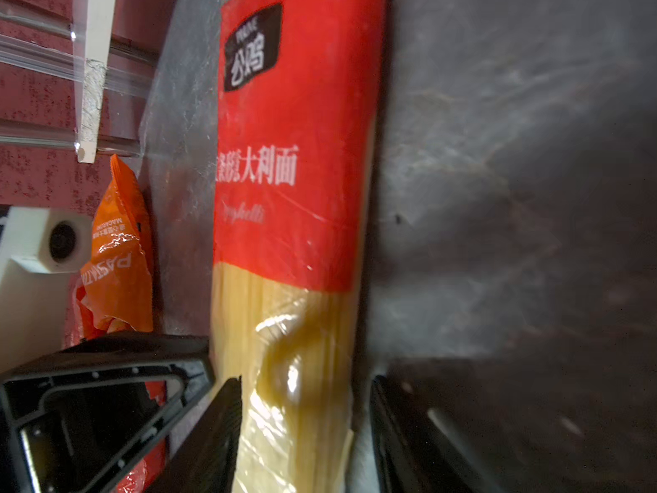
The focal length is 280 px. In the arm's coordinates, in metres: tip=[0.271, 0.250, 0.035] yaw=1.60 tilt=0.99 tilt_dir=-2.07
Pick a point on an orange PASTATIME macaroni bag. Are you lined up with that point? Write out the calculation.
Orange PASTATIME macaroni bag: pixel (117, 273)
Going straight down, the gripper lands at: (298, 395)
Error right in the image ≈ -0.287 m
Error up in the image ≈ 0.004 m
Image right, in the arm's axes = (cos(yaw), sin(yaw)) = (cos(1.60), sin(1.60)) = (-0.029, 1.000)
Image up, in the arm's axes = (-sin(yaw), cos(yaw)) = (-1.000, -0.029)
Move = error right · image right + error up · image up = -0.287 · (-0.029, 1.000) + 0.004 · (-1.000, -0.029) = (0.004, -0.287) m
Target = tip + move = (0.271, 0.250) + (0.004, -0.287) = (0.275, -0.037) m
Distance to move = √(0.004² + (-0.287)²) = 0.287 m
Lined up (within 0.02 m)? 0.287 ≥ 0.02, so no
